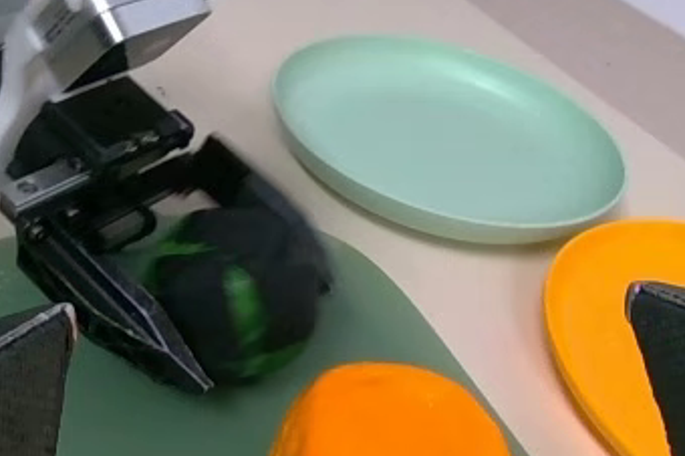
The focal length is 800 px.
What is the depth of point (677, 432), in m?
0.092
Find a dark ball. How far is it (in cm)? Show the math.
Pixel: (234, 281)
Opposite edges: (189, 214), (289, 361)
Size in pixels = √((289 − 189)² + (361 − 214)²) = 178 px
Actual size ≈ 6.2 cm
Depth = focal length × actual size ÷ size in pixels = 800 × 6.2 ÷ 178 = 27.9 cm
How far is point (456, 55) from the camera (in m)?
0.543
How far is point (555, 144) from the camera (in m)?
0.490
